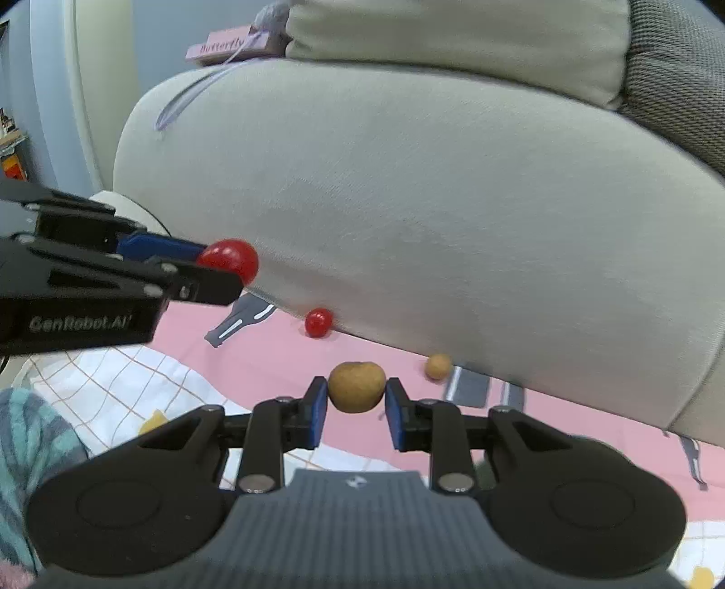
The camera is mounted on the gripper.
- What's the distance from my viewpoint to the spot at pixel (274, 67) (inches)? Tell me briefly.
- It's about 12.0 inches away.
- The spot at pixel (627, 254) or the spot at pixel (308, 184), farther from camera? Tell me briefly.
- The spot at pixel (308, 184), I'd say.
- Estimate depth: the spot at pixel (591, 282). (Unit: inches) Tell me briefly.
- Looks like 9.6 inches.
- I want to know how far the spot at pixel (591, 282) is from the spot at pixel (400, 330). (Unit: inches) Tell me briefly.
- About 7.1 inches, straight-line.
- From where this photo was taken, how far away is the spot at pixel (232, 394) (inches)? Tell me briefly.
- Maybe 10.5 inches.
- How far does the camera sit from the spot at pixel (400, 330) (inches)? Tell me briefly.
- The depth is 12.5 inches.
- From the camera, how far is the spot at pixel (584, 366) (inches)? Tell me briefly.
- 10.4 inches.
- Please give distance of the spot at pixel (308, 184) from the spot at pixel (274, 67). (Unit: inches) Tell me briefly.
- The distance is about 6.4 inches.
